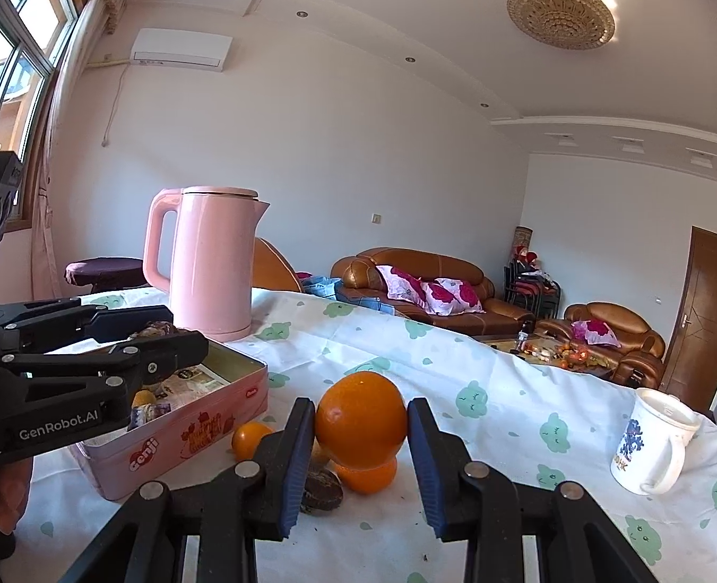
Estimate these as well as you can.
Checking the spot at (228, 443) against the spot at (527, 397), the one with less depth is the spot at (228, 443).
The z-distance from the camera to the spot at (113, 332) is 0.5 ft.
From where the picture was taken, the spot at (463, 102) is about 11.0 ft away.
The camera sees the spot at (341, 166) at a depth of 9.2 ft.
In the real scene, the spot at (228, 443) and the spot at (527, 397) are separated by 1.2 ft, point to point.
Measured from the camera, the spot at (191, 184) is 7.1 ft away.
Along the camera's viewing axis, the spot at (296, 80) is 7.8 ft out.
